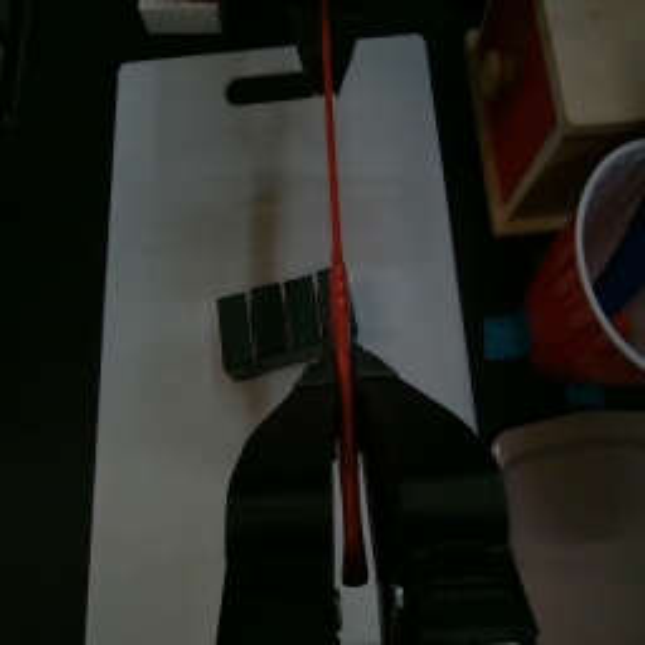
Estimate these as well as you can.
Q1. Let me know whether the spot at pixel column 187, row 255 is farther from the camera than 21 inches. Yes or no?
A1. no

Q2. Let me know whether the dark sushi roll @ column 273, row 331 is farther from the camera than 5 inches. Yes or no?
A2. yes

Q3. Let me know whether the white board @ column 180, row 230 is farther from the camera than 6 inches. Yes or no?
A3. yes

Q4. Let me know whether the wooden box @ column 575, row 89 is farther from the camera than 18 inches. Yes or no?
A4. no

Q5. Let me know whether the spot at pixel column 343, row 623 is farther from the camera than 20 inches. Yes or no?
A5. no

Q6. Let me know whether the spot at pixel column 411, row 293 is farther from the camera than 5 inches. Yes or no?
A6. yes

